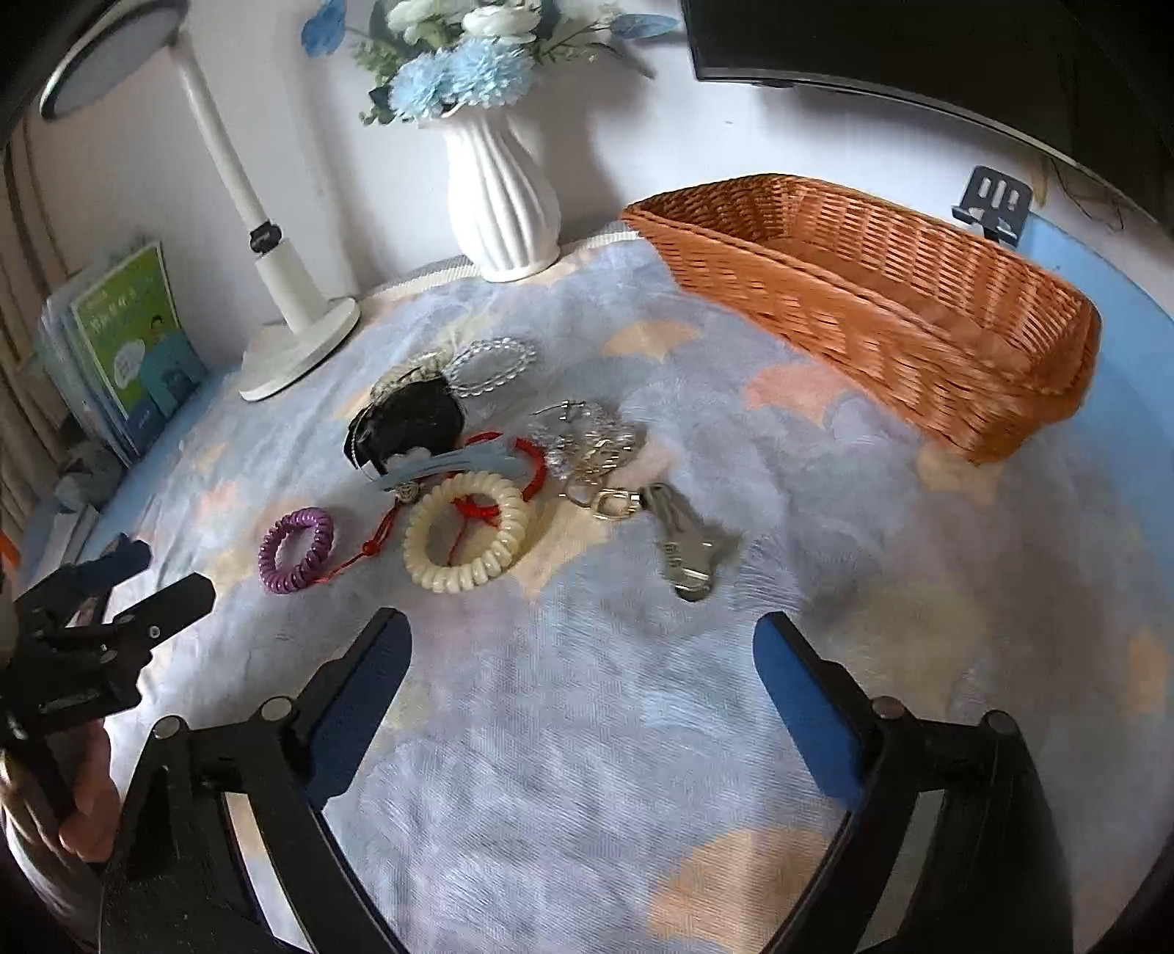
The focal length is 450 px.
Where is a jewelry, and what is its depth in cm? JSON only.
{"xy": [478, 571], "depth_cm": 16.5}
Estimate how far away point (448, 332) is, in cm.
32.2
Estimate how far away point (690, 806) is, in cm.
10.1
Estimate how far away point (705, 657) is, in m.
0.13
